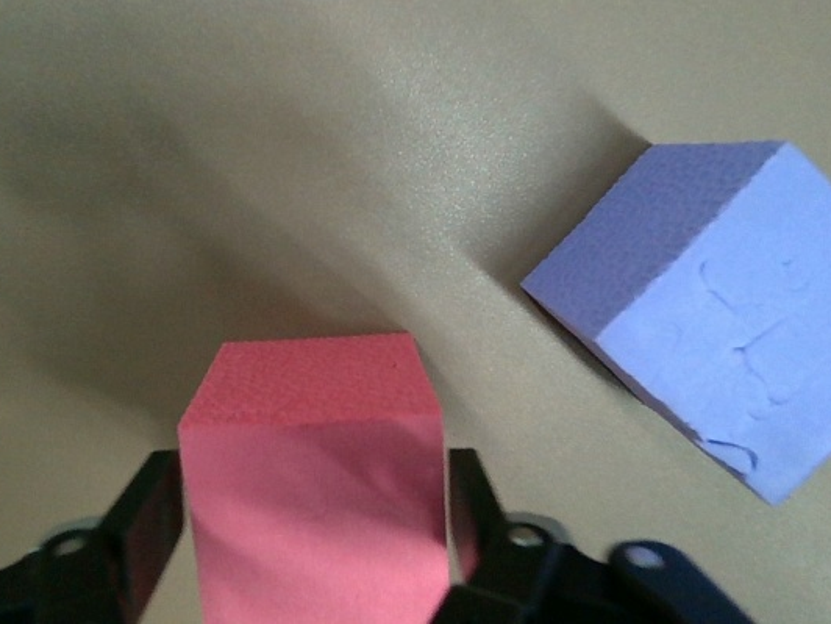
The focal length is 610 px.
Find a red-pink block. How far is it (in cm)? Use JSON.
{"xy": [311, 440], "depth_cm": 13.5}
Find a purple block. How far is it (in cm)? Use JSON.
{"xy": [703, 279], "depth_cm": 13.0}
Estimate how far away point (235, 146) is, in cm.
17.9
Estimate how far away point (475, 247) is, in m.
0.187
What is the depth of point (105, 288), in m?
0.186
